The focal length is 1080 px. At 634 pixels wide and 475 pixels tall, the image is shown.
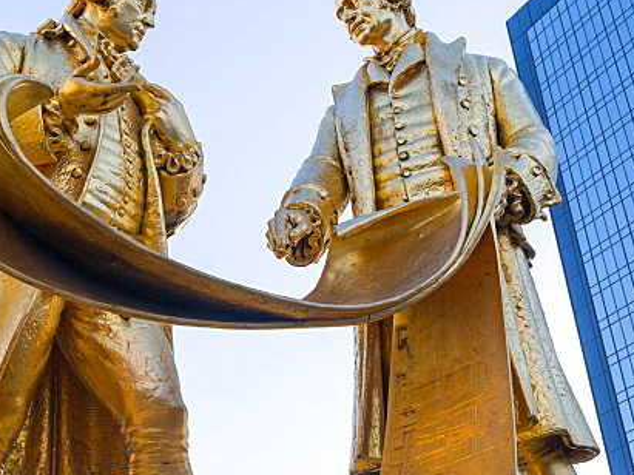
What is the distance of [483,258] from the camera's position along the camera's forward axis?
4.08 m

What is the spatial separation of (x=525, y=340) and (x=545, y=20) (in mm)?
62010

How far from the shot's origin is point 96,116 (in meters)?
4.85

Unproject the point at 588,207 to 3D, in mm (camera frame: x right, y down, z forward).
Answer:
(13971, -1579, 56347)

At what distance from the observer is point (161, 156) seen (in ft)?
16.5

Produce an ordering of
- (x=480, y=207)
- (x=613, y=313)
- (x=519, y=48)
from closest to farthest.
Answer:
(x=480, y=207), (x=613, y=313), (x=519, y=48)

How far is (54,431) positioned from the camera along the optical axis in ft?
14.9

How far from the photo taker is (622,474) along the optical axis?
5119 cm

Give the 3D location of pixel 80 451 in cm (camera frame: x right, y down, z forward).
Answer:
(-99, 90, 452)

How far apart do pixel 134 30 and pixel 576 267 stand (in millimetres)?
53123

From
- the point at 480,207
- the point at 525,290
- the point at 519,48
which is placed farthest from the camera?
the point at 519,48

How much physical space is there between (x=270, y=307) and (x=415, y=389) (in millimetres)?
1089

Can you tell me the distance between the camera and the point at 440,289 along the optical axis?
4197mm

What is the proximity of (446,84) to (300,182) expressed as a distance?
85cm

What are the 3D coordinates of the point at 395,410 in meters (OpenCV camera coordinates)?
(0.29, 0.65, 4.12)

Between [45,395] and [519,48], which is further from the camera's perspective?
[519,48]

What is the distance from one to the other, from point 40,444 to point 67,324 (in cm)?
52

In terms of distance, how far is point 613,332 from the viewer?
53.2 metres

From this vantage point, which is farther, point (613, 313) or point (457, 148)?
point (613, 313)

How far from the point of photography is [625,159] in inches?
2175

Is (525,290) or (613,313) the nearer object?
(525,290)

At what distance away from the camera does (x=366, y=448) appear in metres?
4.55

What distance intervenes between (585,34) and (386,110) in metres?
58.2
